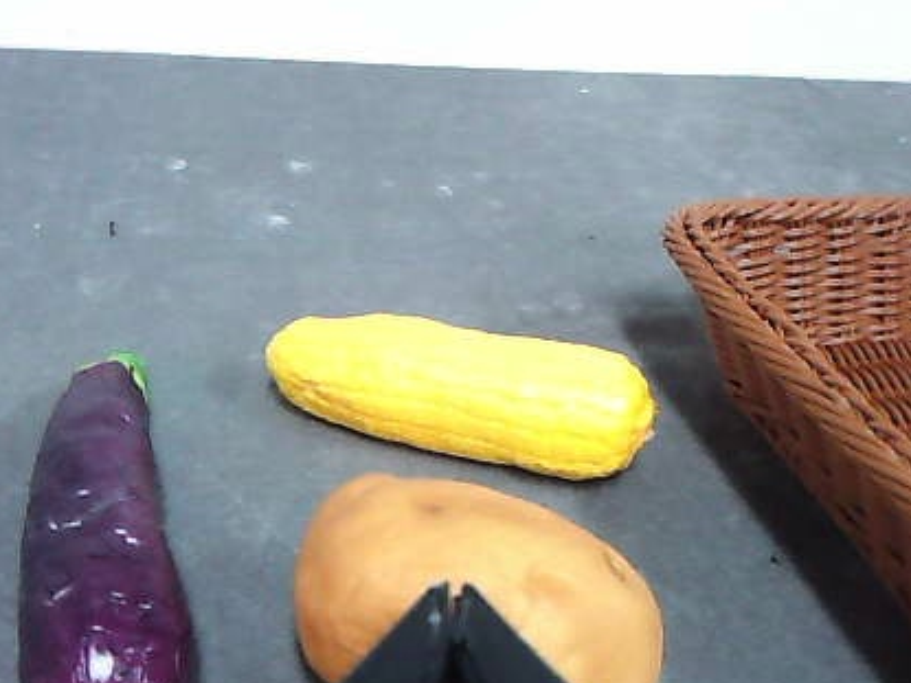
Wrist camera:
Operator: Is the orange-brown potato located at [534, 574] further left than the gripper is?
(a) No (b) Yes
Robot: a
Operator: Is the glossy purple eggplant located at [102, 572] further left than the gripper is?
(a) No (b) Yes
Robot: b
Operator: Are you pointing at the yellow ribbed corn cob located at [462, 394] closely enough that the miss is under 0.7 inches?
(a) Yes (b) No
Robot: b
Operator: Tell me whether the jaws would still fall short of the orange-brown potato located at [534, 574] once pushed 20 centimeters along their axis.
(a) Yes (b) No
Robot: b
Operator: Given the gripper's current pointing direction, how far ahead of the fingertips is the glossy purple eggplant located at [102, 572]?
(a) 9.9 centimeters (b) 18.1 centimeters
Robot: a
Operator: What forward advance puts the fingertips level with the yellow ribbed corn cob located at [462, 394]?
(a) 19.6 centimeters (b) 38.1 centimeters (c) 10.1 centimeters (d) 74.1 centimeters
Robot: a
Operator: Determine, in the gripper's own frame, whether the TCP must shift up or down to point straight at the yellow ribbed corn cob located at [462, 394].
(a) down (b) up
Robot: a
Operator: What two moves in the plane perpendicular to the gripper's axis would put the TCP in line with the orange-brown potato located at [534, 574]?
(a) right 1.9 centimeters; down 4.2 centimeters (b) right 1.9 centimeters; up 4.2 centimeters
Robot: a
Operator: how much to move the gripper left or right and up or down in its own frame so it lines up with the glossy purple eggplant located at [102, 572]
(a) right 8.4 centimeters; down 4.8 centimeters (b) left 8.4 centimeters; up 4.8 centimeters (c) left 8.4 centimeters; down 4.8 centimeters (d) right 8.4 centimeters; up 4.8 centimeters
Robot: c
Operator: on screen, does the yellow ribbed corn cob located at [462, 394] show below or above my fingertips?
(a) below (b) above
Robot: b
